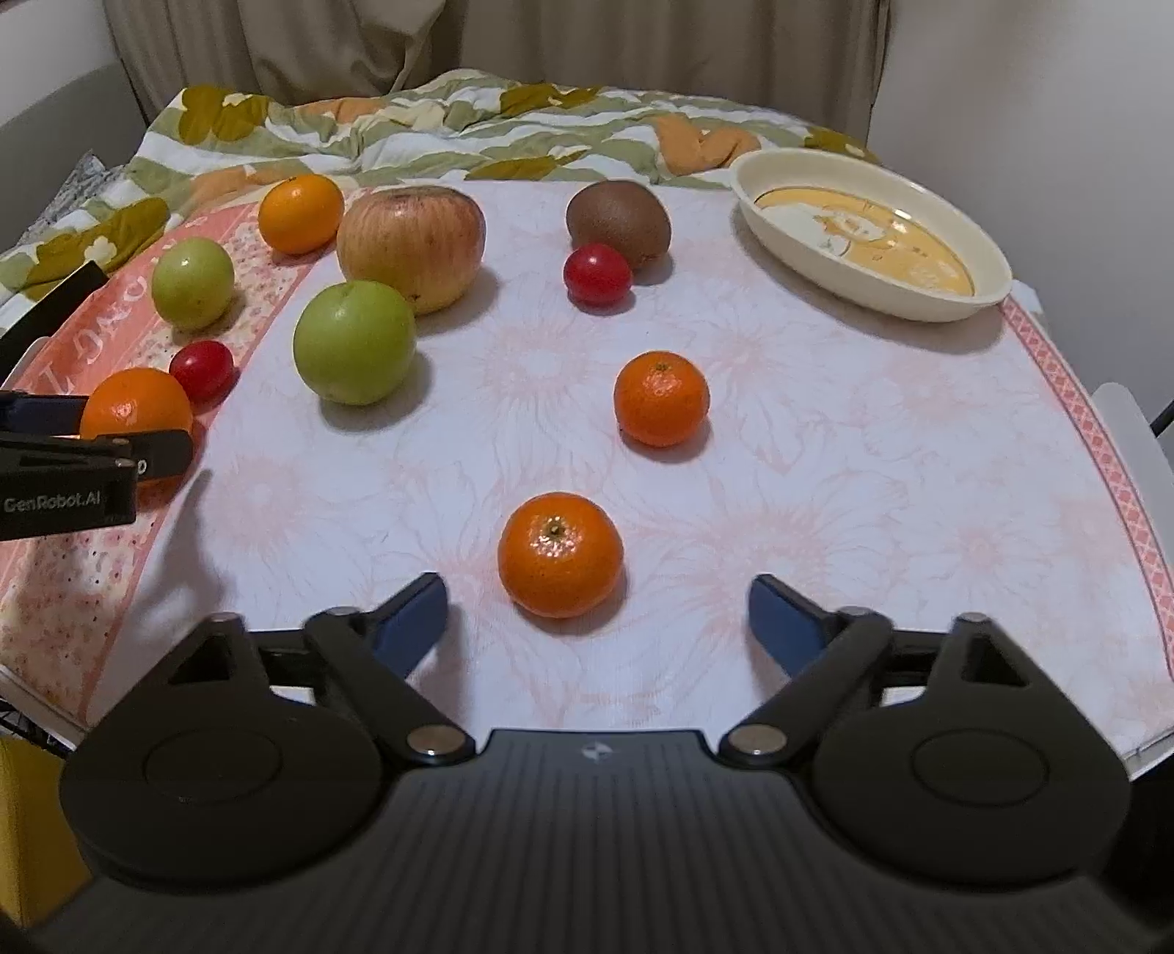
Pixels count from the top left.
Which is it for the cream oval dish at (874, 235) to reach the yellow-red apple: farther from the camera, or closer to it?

closer

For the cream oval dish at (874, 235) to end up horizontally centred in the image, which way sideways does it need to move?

left

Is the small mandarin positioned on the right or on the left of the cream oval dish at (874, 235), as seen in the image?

left

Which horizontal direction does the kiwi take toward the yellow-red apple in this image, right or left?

left

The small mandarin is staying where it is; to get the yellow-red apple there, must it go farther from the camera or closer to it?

closer

